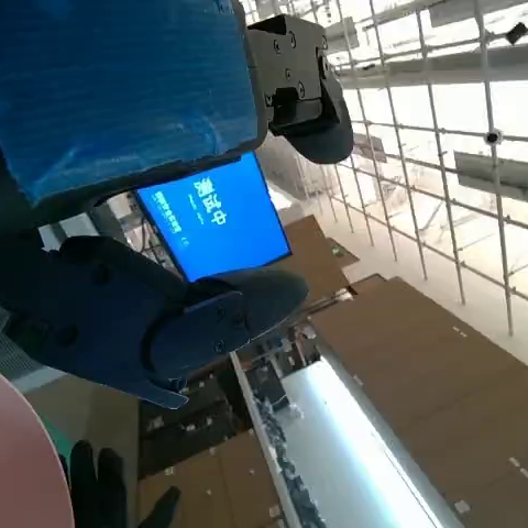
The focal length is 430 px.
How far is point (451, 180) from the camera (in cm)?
345.0
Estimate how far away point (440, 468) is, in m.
2.273
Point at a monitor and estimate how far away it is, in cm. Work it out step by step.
Location: (215, 217)
Edge pixels: (164, 239), (272, 203)
Size in the image = √((272 - 164)² + (239 - 203)²) = 114 px
True size ≈ 35.9 cm
Depth = focal length · true size / size in the image = 430 · 35.9 / 114 = 135.4 cm
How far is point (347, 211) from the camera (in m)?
5.183
